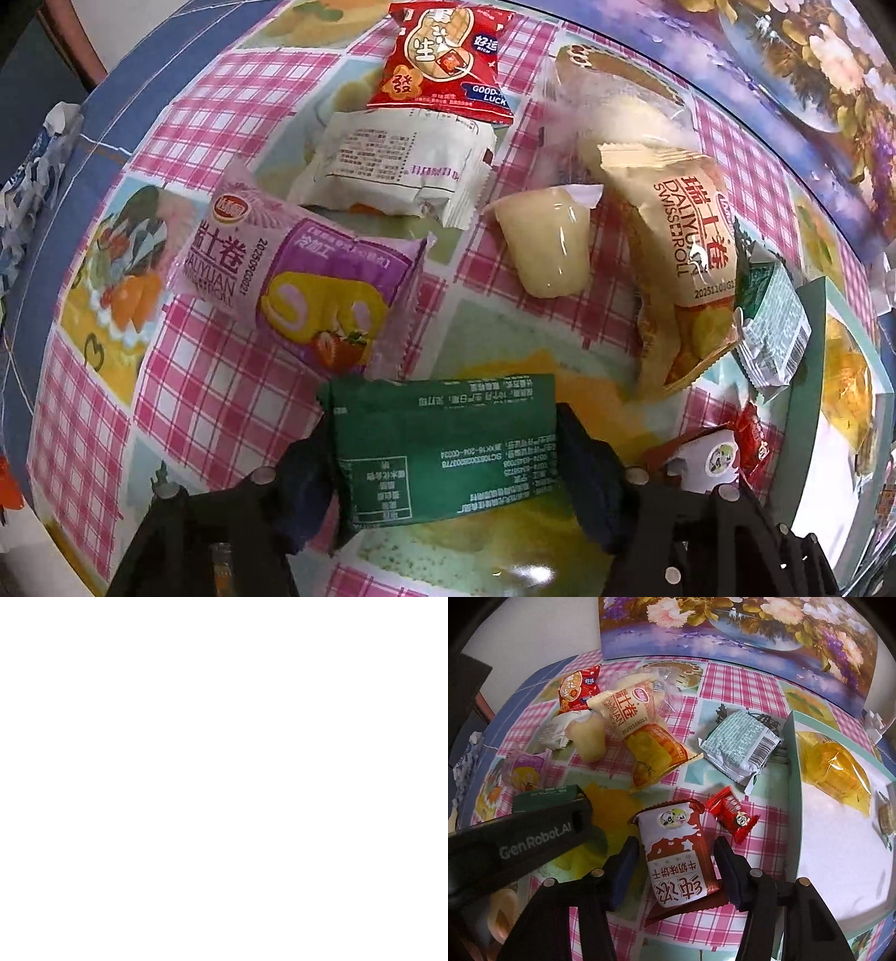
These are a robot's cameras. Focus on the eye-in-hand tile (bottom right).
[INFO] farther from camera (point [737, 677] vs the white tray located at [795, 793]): point [737, 677]
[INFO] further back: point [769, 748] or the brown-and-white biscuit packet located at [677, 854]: point [769, 748]
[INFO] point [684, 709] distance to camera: 184 mm
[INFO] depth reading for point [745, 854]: 121 mm
